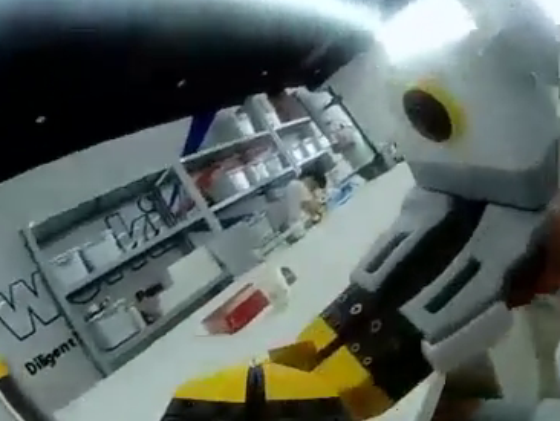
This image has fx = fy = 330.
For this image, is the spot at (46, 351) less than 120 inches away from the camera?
Yes
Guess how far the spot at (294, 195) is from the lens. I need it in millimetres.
~2898 millimetres
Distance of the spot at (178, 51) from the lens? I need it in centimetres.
~279.7 centimetres
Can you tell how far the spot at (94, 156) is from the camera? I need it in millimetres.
~3066 millimetres
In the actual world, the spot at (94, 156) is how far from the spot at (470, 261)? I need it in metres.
~3.670 metres
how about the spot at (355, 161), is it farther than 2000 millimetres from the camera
Yes
